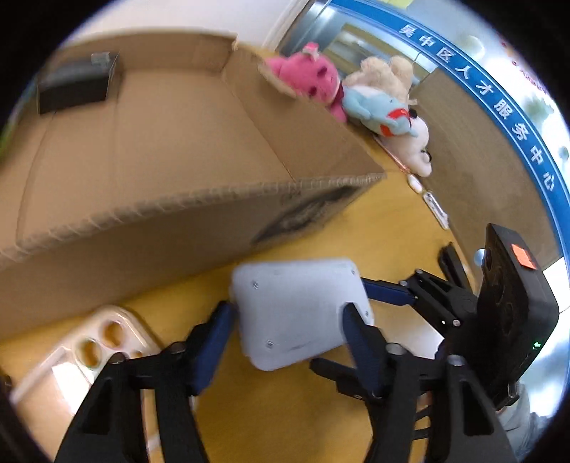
> depth from camera for the yellow wooden table seen at x=285, y=409
No need to be exact. Don't use digits.
Twelve centimetres.
> Range to point x=219, y=181? No need to be exact. Don't use digits.
Seventeen centimetres.
> I want to know how far point x=240, y=309 is from point x=411, y=254. No need to be exact. Don't use digits.
Twenty-eight centimetres.
> camera to the open cardboard box seen at x=177, y=221 longer than camera to point x=259, y=154? Yes or no?
No.
